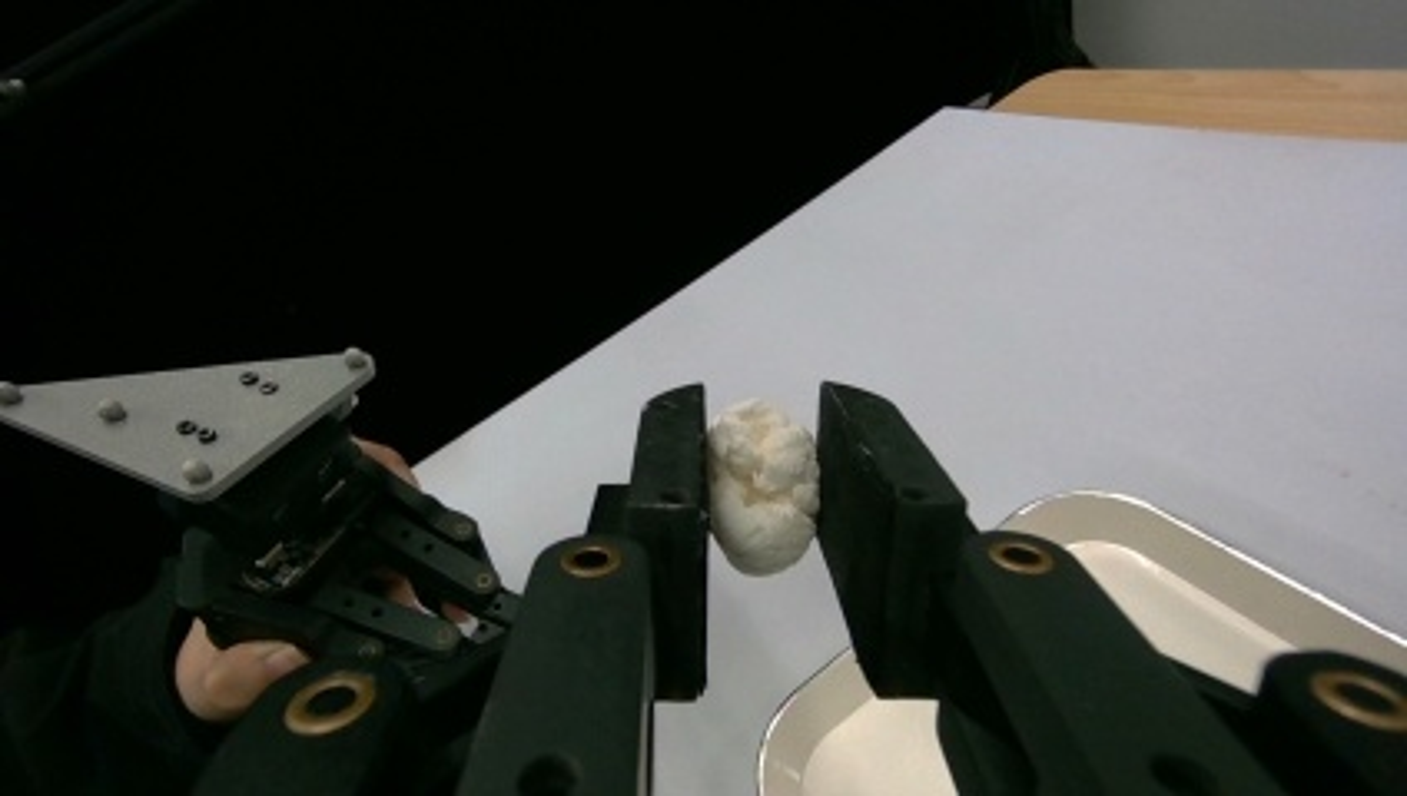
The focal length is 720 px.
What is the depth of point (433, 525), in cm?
24.3
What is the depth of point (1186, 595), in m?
0.21
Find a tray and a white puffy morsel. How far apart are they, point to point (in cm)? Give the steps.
Tray: pixel (1212, 605), depth ≈ 20.6 cm
White puffy morsel: pixel (764, 472), depth ≈ 10.4 cm
Difference in the image plane ≈ 14.6 cm
Depth difference = 20.6 - 10.4 = 10.2 cm
Distance = √(difference in the image plane² + depth difference²) = √(14.6² + 10.2²) = 17.8 cm
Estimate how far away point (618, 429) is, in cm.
42.7
